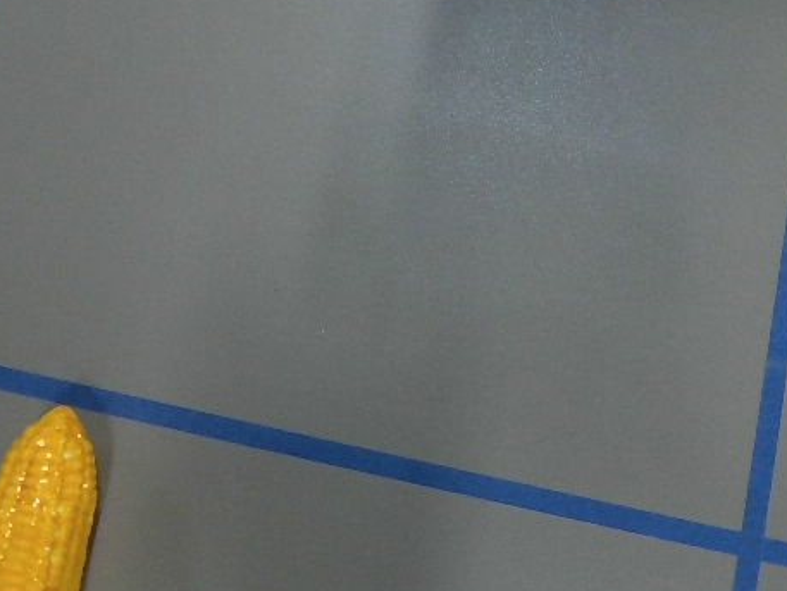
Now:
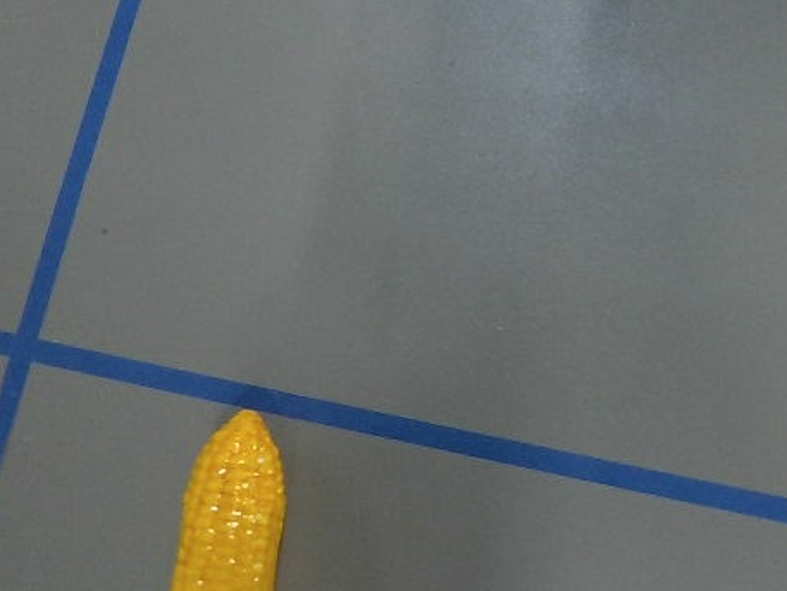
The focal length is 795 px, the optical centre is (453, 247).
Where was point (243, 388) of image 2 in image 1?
[67, 386]
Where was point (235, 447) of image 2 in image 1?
[42, 441]
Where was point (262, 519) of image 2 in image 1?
[64, 512]
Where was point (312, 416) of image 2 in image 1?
[135, 413]
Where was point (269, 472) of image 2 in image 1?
[76, 467]
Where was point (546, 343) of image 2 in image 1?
[368, 346]
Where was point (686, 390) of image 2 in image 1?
[499, 394]
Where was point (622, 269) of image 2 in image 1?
[445, 277]
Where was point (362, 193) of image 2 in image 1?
[197, 197]
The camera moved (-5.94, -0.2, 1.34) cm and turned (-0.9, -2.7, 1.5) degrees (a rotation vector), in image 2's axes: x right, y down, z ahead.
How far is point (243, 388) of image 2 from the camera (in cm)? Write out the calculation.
In image 1: (67, 386)
Lens distortion: small
Without the rotation = (67, 386) rotated by (0.9, 2.7, -1.5) degrees = (117, 380)
Disparity in x = 117 - 243 = -126 px
Pixels from centre = 117 - 453 = -336 px
Depth = (focal length · move right - pixels from centre · move ahead) / disparity = (795 · (-5.94) - (-336) · 1.34) / (-126) = (-4722.3 - (-450.24)) / (-126) = -4272.06 / (-126) = 33.9 cm
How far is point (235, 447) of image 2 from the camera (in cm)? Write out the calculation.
In image 1: (42, 441)
Lens distortion: small
Without the rotation = (42, 441) rotated by (0.9, 2.7, -1.5) degrees = (95, 434)
Disparity in x = 95 - 235 = -140 px
Pixels from centre = 95 - 453 = -358 px
Depth = (focal length · move right - pixels from centre · move ahead) / disparity = (795 · (-5.94) - (-358) · 1.34) / (-140) = (-4722.3 - (-479.72)) / (-140) = -4242.58 / (-140) = 30.3 cm
